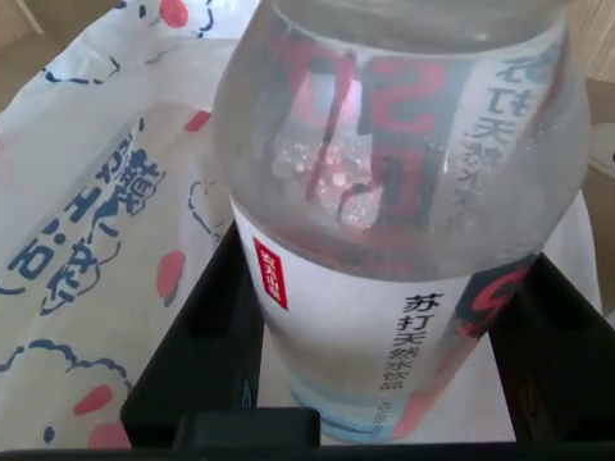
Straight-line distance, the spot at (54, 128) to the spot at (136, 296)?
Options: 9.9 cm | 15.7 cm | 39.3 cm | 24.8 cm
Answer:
9.9 cm
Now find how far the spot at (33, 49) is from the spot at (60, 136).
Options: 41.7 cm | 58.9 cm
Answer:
41.7 cm
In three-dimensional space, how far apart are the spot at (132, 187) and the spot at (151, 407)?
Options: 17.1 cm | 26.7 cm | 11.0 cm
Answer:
17.1 cm
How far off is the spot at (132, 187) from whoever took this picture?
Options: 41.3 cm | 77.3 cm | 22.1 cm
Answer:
22.1 cm
